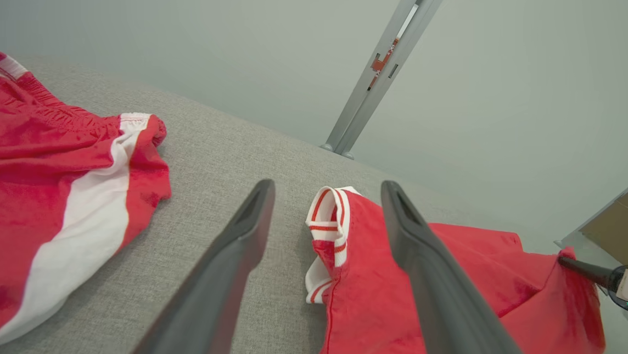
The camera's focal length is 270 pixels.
Prompt: Depth reading at the spot at pixel <69, 288>?
[A] 0.031 meters [B] 0.130 meters [C] 0.050 meters [D] 0.080 meters
Response: [B]

Prompt: From where the camera sits, does the spot at pixel <108, 194> lie nearer than the spot at pixel <44, 64>?
[A] Yes [B] No
Response: [A]

Prompt: Give me the range from the camera to the spot at pixel <284, 14>.
[A] 0.557 meters [B] 0.351 meters [C] 0.139 meters [D] 0.220 meters
Response: [A]

